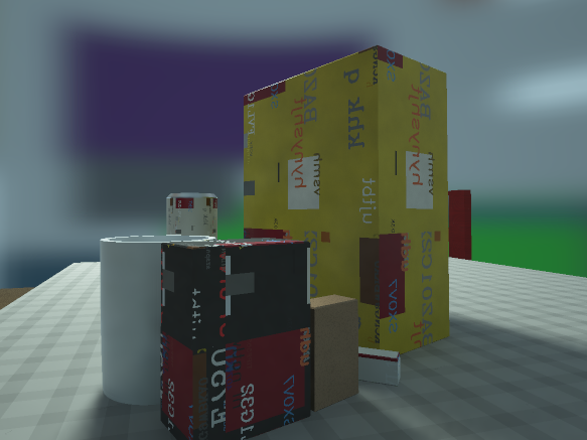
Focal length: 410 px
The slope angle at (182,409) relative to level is 90°.
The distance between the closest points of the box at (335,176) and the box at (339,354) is 56 millimeters.
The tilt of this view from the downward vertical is 89°.
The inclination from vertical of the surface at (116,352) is 2°.
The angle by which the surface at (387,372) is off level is 90°.
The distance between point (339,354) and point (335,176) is 153 millimeters.
